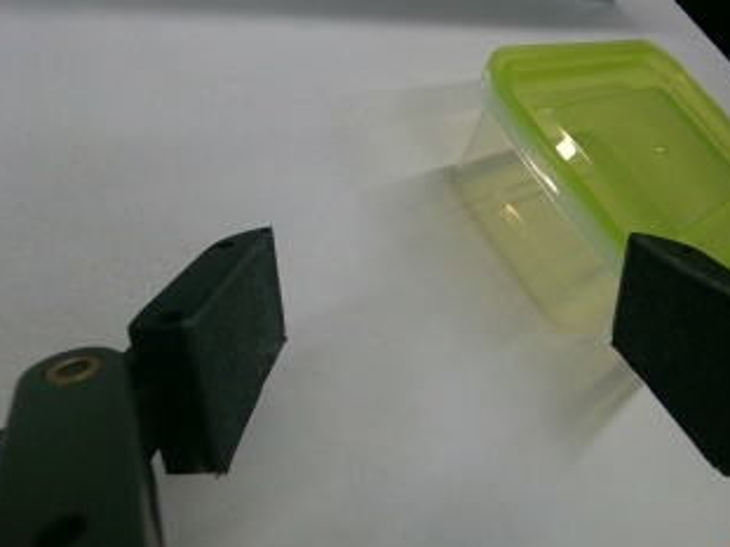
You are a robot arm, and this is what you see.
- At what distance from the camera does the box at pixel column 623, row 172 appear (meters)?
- Approximately 0.176 m.
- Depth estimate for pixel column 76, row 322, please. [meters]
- Maybe 0.125 m.
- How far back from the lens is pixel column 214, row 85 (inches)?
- About 7.1 in.
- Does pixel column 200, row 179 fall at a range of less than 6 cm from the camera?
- no
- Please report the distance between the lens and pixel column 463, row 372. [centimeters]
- That's 15.9 cm.
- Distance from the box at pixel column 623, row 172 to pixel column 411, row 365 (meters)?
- Best guess: 0.104 m.
